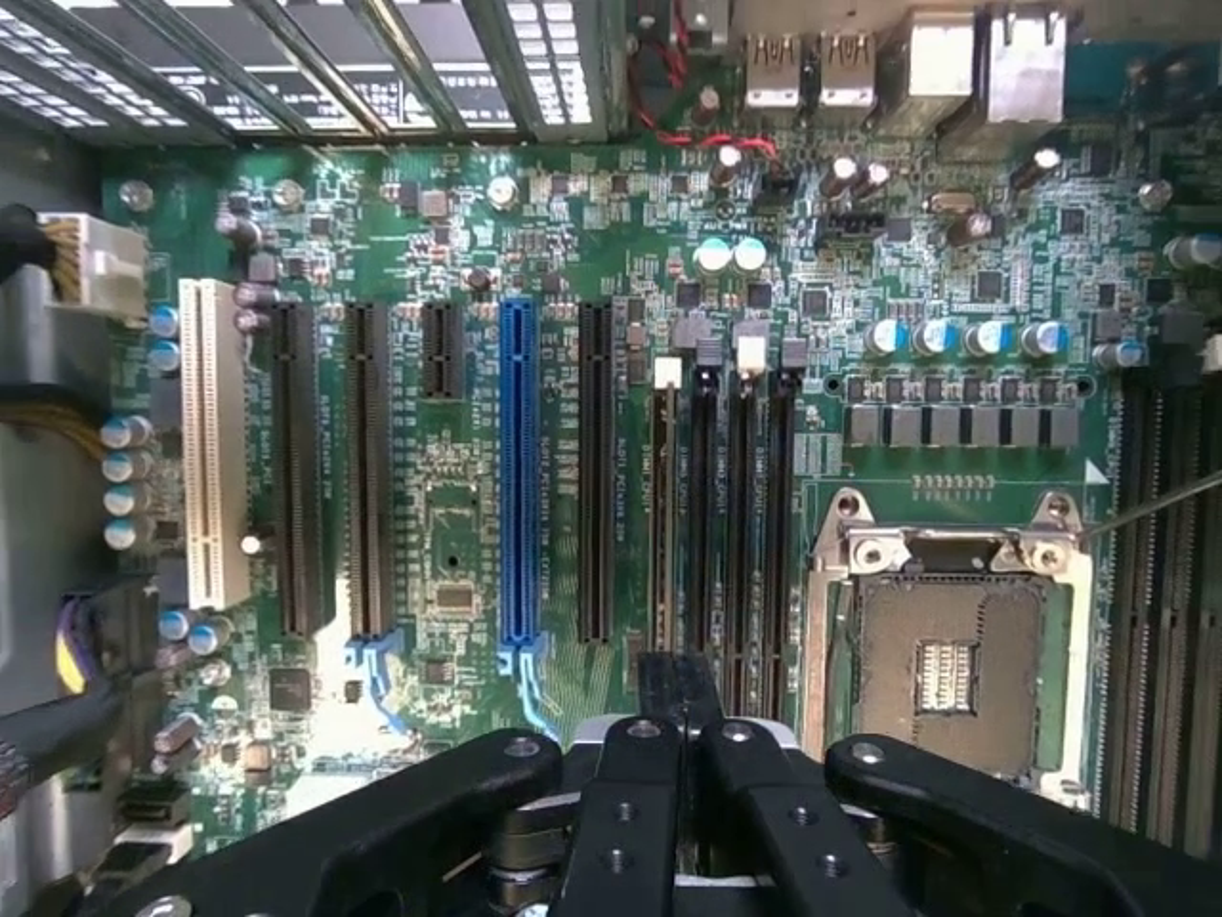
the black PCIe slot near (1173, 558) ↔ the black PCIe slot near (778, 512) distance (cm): 10.7
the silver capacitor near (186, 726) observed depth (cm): 20.7
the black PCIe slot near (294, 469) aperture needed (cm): 1.2
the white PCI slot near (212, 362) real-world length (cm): 8.3
